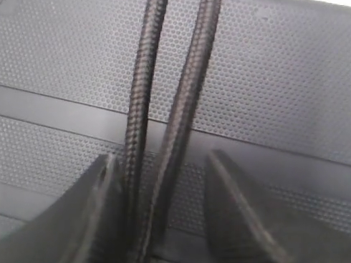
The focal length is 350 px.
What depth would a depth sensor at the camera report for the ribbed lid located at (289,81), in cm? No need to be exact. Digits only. 14
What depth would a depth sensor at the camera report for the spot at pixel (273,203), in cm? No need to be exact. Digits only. 8
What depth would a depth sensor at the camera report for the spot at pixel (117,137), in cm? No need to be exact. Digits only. 14
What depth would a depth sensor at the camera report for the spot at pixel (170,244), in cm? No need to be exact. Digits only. 14
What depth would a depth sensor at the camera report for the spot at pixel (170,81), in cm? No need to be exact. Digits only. 14
